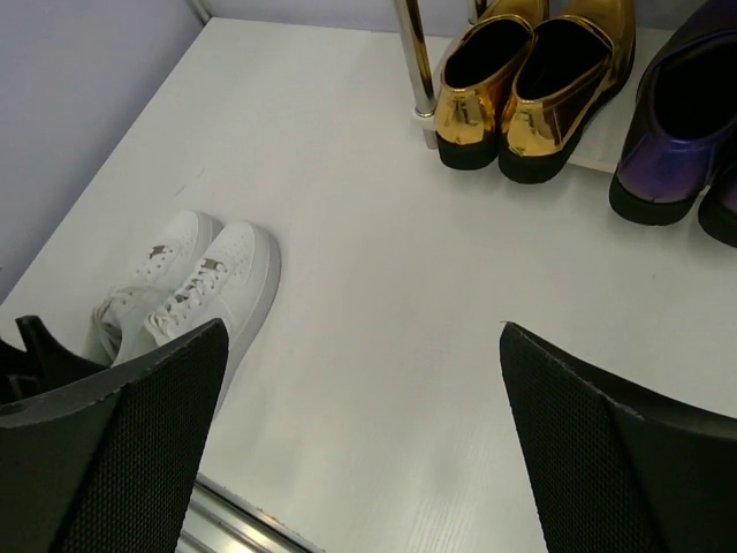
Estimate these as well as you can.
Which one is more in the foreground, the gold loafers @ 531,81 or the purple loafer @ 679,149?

purple loafer

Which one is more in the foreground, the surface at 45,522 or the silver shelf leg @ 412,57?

surface at 45,522

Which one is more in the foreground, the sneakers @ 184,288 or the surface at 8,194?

sneakers @ 184,288

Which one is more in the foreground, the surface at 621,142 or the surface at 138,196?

surface at 621,142

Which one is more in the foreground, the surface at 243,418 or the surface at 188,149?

surface at 243,418

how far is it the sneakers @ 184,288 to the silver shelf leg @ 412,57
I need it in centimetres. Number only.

36.0

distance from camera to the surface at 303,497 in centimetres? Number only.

46.9

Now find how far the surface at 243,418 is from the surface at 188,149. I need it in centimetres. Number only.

46.0

